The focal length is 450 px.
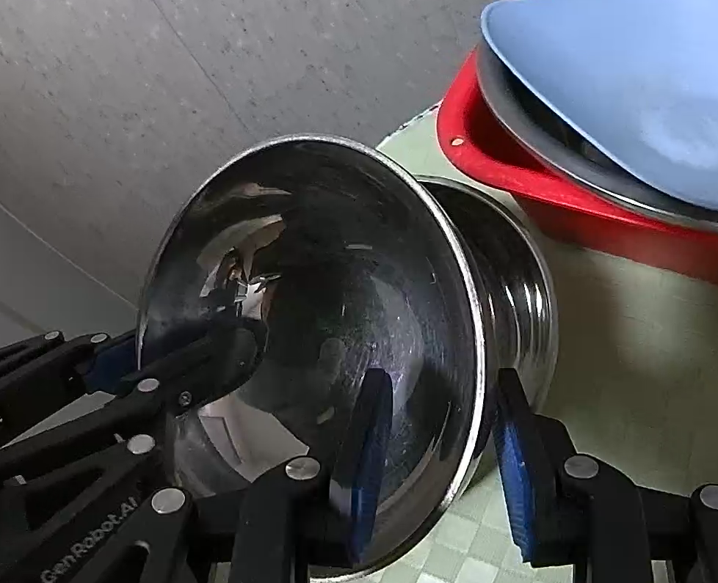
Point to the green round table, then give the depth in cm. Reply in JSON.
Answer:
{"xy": [703, 354], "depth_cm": 15.5}

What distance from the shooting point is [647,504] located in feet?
0.21

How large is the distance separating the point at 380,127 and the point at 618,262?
115.3 centimetres

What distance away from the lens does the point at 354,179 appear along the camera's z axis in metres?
0.14

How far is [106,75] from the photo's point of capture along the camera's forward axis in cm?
83.7

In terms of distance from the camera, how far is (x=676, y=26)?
14.7 centimetres

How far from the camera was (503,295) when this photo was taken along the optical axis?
0.514 feet

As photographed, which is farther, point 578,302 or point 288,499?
point 578,302

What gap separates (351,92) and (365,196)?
1.09 metres

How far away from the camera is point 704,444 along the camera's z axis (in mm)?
140

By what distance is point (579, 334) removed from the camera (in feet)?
0.61

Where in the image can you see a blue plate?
[696,97]

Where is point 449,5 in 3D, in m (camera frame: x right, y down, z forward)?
(0.203, -0.730, 0.980)

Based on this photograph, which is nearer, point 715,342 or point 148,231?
point 715,342

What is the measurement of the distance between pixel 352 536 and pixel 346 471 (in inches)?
0.55

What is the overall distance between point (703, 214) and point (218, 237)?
0.543 ft

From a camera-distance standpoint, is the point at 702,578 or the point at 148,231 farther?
the point at 148,231

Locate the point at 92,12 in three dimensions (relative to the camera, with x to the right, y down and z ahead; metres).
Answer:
(-0.603, -0.560, 0.710)

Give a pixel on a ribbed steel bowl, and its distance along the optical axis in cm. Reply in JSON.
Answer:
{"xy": [519, 288], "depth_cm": 15.8}

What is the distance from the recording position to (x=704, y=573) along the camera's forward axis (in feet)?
0.14
